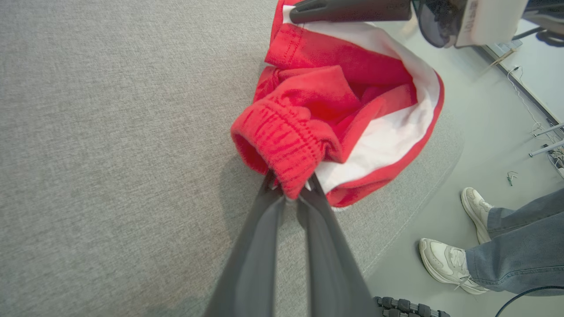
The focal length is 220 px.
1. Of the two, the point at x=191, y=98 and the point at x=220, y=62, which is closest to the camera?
point at x=191, y=98
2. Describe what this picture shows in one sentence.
A gripper holds the gathered cuff of a red and white garment on a grey surface, while another robotic gripper is at the top and a person's legs and shoes are visible on the right.
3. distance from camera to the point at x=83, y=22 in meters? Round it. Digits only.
0.16
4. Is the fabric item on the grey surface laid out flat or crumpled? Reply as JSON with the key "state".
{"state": "crumpled"}
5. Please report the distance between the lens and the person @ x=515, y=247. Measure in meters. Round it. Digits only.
0.51
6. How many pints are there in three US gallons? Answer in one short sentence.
There are 24 pints in three US gallons.
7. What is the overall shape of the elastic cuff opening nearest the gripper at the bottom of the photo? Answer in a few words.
Rounded, like a ring
